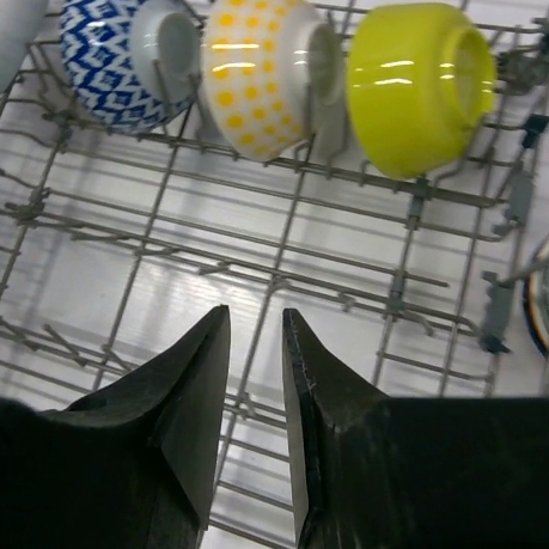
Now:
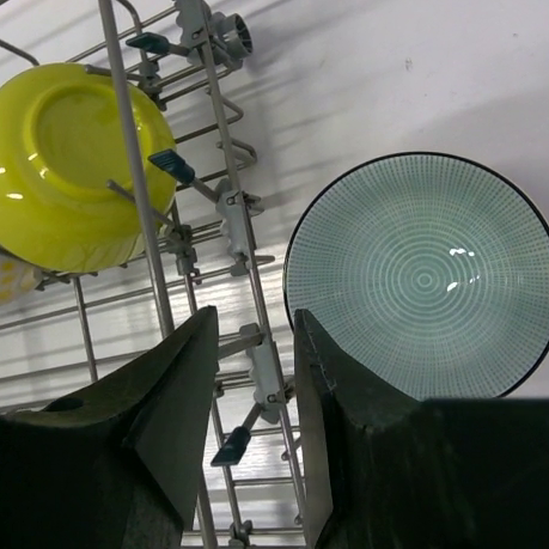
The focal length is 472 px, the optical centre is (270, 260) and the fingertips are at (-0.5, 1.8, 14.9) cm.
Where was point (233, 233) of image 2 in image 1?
[517, 203]
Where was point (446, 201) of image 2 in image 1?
out of view
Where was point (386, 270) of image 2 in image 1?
out of view
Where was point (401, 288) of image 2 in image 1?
out of view
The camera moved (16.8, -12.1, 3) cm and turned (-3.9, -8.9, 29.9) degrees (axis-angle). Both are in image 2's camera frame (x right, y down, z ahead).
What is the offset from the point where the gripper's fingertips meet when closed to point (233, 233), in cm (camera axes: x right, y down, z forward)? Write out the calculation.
In image 1: (517, 203)
Lens distortion: small
Without the rotation = (517, 203) rotated by (3.9, 8.9, -29.9) degrees = (542, 15)
Shift in x = 542 - 233 = 309 px
Pixels from centre = 542 - 270 = 272 px
Depth = (focal length * move right - pixels from centre * move ahead) / shift = (472 * 16.8 - 272 * 3) / 309 = (7929.6 - 816) / 309 = 7113.6 / 309 = 23.0 cm
Right of the camera = (x - centre x) * depth / focal length = (233 - 270) * 23.0 / 472 = -1.8 cm
Down from the camera = (y - centre y) * depth / focal length = (233 - 260) * 23.0 / 472 = -1.3 cm
From the fingertips = (right, down, depth) - fingertips = (-1.8, -1.3, 23.0) - (-0.5, 1.8, 14.9) = (-1.3, -3.1, 8.1) cm
Between the fingers? no
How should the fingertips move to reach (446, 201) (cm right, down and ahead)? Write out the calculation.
In image 1: out of view, so can't triangulate
Depth: about 20.7 cm
Right of the camera = (x - centre x) * depth / focal length = (446 - 270) * 20.7 / 472 = 7.7 cm
Down from the camera = (y - centre y) * depth / focal length = (201 - 260) * 20.7 / 472 = -2.6 cm
From the fingertips = (right, down, depth) - fingertips = (7.7, -2.6, 20.7) - (-0.5, 1.8, 14.9) = (8.2, -4.4, 5.8) cm
Between the fingers? no
